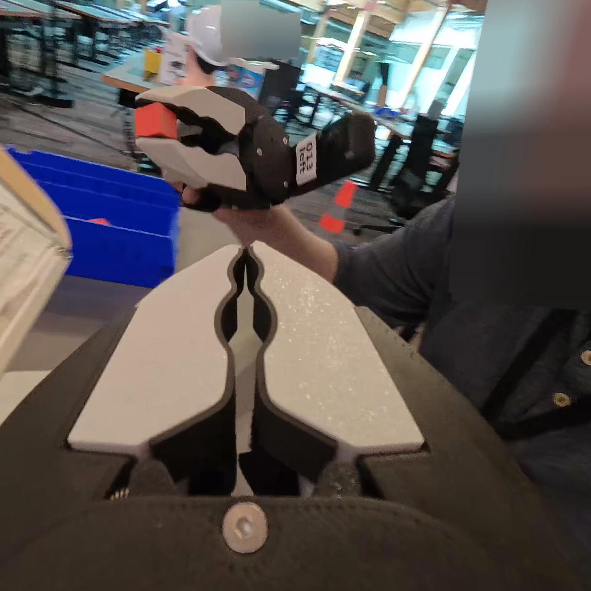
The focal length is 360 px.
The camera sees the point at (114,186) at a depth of 60.4 cm.
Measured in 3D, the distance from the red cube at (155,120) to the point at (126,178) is 44.8 cm.
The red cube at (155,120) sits 22.2 cm from the camera.
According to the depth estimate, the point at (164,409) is 6.7 cm from the camera.
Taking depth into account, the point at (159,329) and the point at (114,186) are 63.4 cm apart.
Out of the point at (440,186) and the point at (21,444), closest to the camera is the point at (21,444).
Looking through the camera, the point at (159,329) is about 8.4 cm away.
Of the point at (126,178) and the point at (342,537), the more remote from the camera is the point at (126,178).
